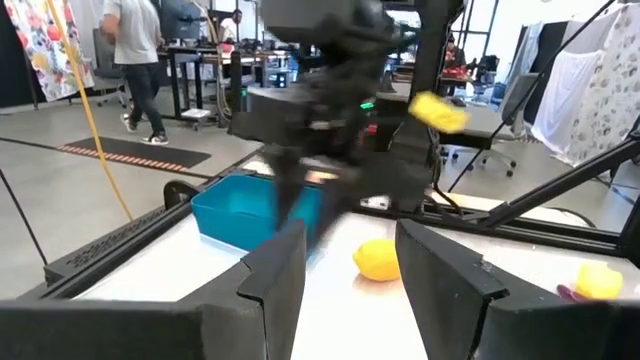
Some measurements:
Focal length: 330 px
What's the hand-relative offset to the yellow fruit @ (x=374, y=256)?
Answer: 56 millimetres to the right / 176 millimetres down / 265 millimetres forward.
